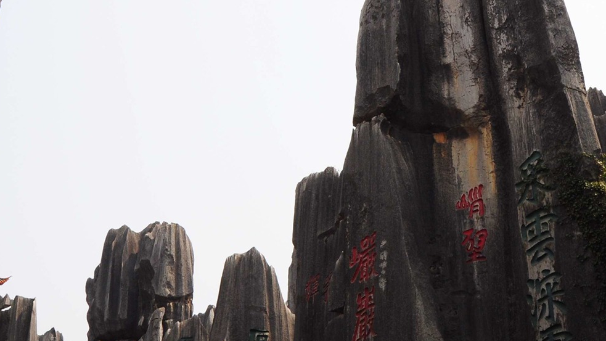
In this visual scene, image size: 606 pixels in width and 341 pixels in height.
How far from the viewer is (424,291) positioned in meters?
13.1

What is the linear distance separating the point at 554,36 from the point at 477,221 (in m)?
3.14

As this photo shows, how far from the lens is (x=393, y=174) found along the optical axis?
14.0 m

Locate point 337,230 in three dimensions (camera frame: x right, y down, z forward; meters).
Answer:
(0.65, 1.12, 16.36)

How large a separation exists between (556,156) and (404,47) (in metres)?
3.64

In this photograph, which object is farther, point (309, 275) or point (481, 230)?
point (309, 275)

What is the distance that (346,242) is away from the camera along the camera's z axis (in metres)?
15.1

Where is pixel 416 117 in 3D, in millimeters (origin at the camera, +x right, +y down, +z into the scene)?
(1934, -901, 14816)

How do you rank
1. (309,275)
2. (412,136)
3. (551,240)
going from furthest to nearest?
(309,275), (412,136), (551,240)

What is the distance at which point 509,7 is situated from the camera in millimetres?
14253

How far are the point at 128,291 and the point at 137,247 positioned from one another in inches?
66.7

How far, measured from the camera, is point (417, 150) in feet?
48.0

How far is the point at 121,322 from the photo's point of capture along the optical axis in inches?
1315

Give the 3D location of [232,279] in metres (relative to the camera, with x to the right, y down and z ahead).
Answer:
(-1.78, 2.75, 22.58)

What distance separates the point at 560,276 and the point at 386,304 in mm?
2630

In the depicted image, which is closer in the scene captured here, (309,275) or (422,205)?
(422,205)

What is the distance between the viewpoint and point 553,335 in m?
12.0

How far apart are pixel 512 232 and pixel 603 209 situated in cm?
194

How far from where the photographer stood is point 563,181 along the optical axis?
12.3 meters

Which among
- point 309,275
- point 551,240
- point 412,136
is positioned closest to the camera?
point 551,240

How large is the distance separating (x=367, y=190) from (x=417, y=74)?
231 centimetres

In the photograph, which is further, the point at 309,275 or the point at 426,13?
the point at 309,275

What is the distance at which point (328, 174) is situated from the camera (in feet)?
74.2
